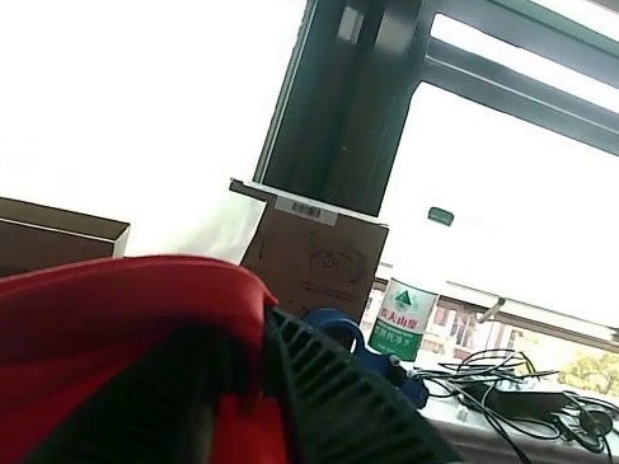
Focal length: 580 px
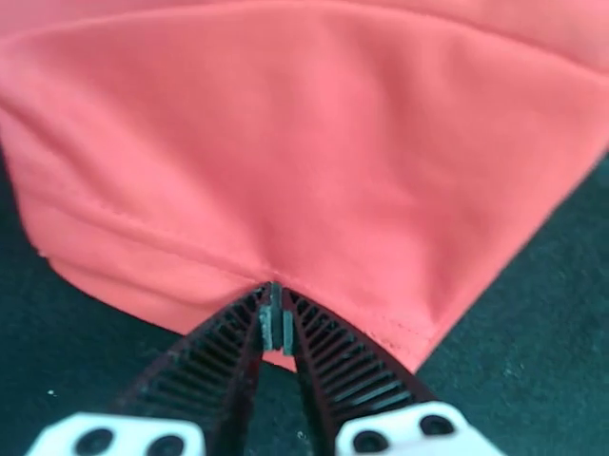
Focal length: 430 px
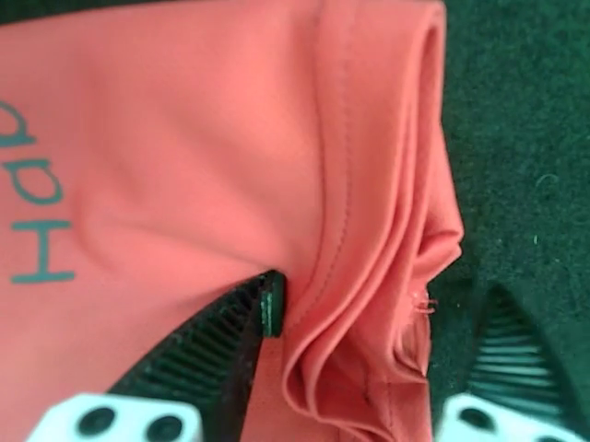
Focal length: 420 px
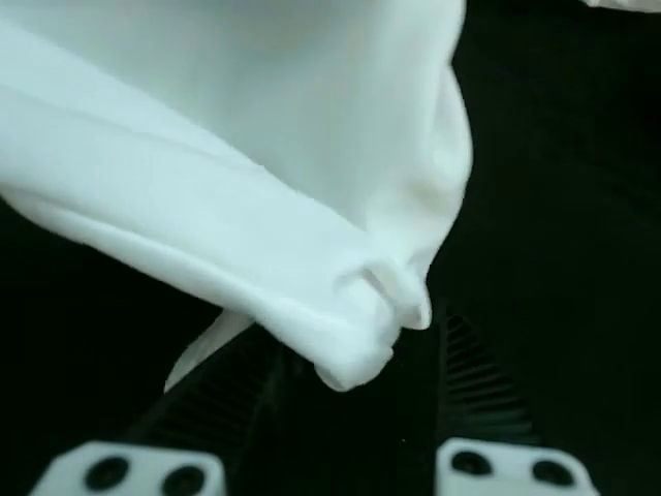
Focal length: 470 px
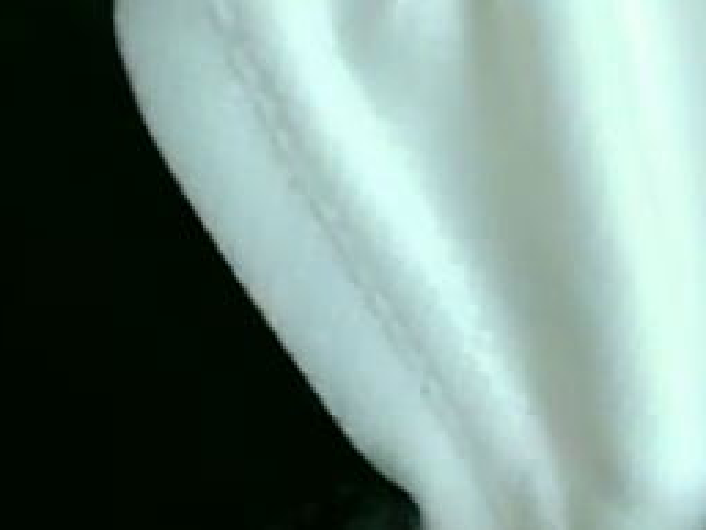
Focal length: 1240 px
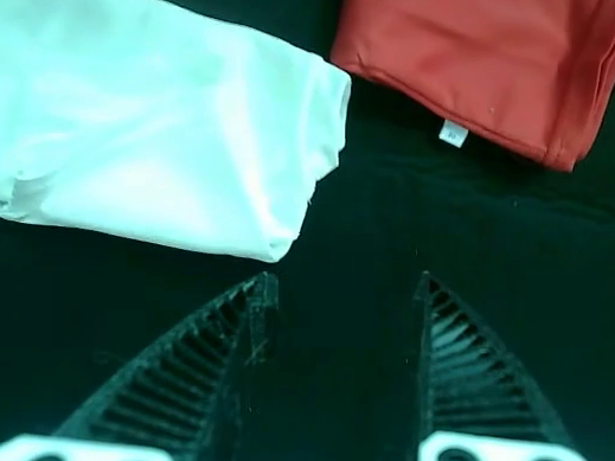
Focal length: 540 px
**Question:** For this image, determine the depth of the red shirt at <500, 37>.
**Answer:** About 30.3 cm

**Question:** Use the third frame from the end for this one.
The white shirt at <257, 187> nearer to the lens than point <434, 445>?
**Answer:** No

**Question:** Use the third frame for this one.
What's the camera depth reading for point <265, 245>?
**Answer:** About 12.1 cm

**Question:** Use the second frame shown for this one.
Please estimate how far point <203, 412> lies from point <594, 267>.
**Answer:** About 12.4 cm

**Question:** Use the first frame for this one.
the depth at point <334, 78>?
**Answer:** About 77.8 cm

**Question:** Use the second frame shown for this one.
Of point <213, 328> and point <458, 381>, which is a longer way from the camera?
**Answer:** Point <458, 381>

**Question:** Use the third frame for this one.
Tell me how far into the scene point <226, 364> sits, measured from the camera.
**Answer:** About 9.4 cm

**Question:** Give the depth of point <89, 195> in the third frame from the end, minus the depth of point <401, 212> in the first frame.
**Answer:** -78.2 cm

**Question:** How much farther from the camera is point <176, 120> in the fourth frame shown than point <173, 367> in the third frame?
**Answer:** 5.4 cm

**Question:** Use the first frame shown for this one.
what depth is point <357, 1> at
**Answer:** About 76.6 cm

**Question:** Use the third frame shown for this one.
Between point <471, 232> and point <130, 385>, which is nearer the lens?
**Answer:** Point <130, 385>

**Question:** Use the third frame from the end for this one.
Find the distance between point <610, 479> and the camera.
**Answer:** About 20.0 cm

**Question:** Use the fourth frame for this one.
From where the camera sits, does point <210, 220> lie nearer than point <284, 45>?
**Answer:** Yes

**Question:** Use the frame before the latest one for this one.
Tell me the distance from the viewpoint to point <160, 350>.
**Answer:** About 10.8 cm

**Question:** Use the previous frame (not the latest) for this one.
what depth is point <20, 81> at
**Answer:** About 9.8 cm

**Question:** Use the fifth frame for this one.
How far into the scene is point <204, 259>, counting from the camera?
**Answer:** About 10.4 cm

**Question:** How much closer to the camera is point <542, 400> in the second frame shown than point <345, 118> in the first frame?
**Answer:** 62.9 cm

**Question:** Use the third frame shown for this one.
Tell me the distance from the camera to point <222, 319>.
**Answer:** About 10.5 cm

